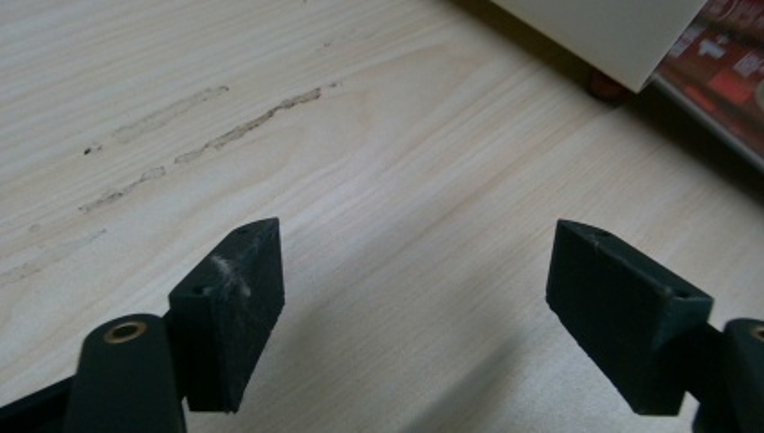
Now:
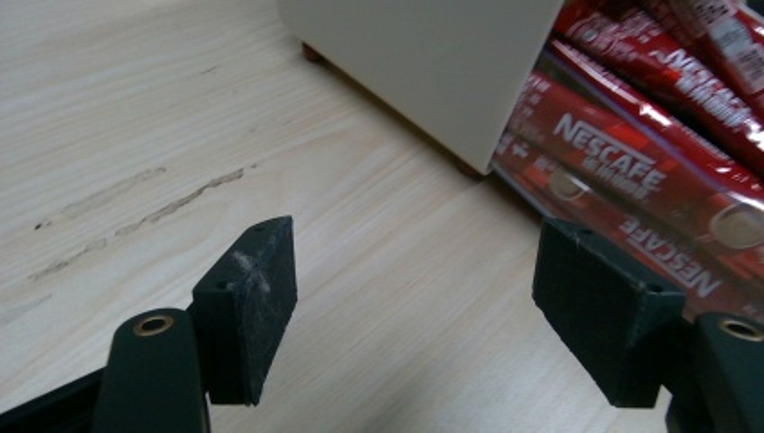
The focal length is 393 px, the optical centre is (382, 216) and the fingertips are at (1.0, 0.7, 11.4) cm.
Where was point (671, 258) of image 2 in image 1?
out of view
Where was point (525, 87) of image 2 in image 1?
out of view
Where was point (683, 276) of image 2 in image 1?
out of view
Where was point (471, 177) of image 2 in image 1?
[604, 101]
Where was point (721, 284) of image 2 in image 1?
out of view
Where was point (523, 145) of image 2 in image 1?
[719, 39]
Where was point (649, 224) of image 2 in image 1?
out of view
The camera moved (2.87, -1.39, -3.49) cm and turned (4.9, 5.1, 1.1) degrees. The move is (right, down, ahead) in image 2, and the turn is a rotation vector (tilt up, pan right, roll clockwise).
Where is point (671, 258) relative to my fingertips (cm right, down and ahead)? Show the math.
Same point in image 1: out of view, so can't triangulate
Depth ≈ 13.9 cm
Right of the camera ≈ 10.4 cm
Down from the camera ≈ 1.5 cm
Offset = (right, down, depth) - fingertips = (10.4, 1.5, 13.9) - (1.0, 0.7, 11.4) = (9.4, 0.8, 2.5) cm
Between the fingers? no
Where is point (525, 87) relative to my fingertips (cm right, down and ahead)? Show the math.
Same point in image 1: out of view, so can't triangulate
Depth ≈ 14.4 cm
Right of the camera = (x - centre x) × depth / focal length = (525 - 382) × 14.4 / 393 = 5.2 cm
Down from the camera = (y - centre y) × depth / focal length = (87 - 216) × 14.4 / 393 = -4.7 cm
Offset = (right, down, depth) - fingertips = (5.2, -4.7, 14.4) - (1.0, 0.7, 11.4) = (4.2, -5.4, 3.0) cm
Between the fingers? no
